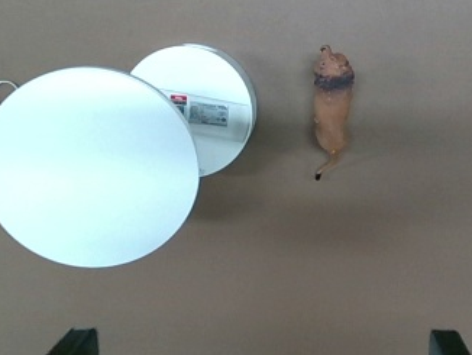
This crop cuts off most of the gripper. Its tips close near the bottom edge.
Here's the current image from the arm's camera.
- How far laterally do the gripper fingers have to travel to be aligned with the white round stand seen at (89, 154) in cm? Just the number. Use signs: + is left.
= 10.6
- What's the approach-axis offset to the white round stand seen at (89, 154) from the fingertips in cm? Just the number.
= 14.6
